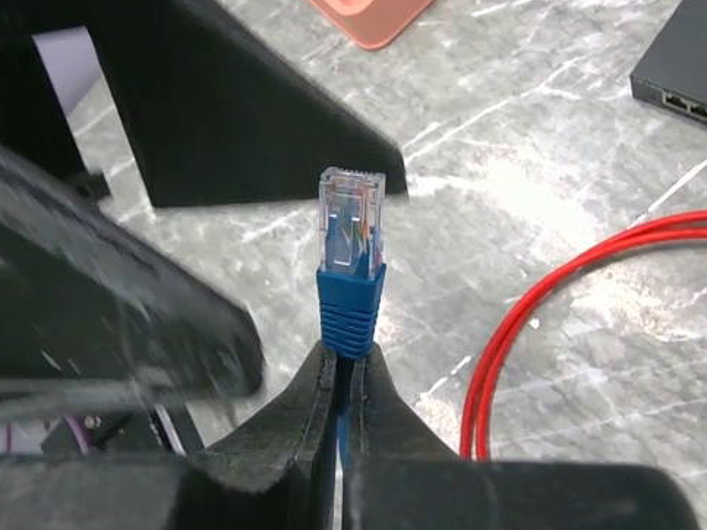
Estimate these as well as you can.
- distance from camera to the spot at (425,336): 37.8cm.
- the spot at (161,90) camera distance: 15.3cm.
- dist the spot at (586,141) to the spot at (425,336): 15.9cm.
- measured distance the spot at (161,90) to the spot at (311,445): 11.0cm.
